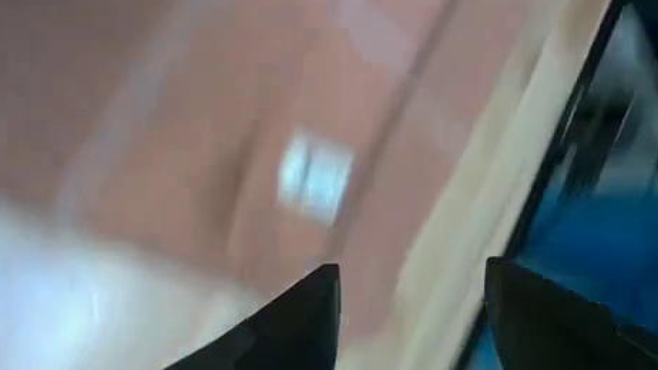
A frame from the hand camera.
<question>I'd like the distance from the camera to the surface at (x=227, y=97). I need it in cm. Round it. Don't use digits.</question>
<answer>Twenty-two centimetres.</answer>
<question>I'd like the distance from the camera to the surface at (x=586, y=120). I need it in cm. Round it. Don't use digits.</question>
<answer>Thirty-five centimetres.</answer>
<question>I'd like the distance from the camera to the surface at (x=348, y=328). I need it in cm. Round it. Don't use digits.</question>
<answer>Twenty-seven centimetres.</answer>
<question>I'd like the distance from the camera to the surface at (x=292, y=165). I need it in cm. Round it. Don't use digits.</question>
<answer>Twenty-four centimetres.</answer>
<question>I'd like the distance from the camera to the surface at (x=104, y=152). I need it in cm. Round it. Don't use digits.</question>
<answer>Twenty centimetres.</answer>
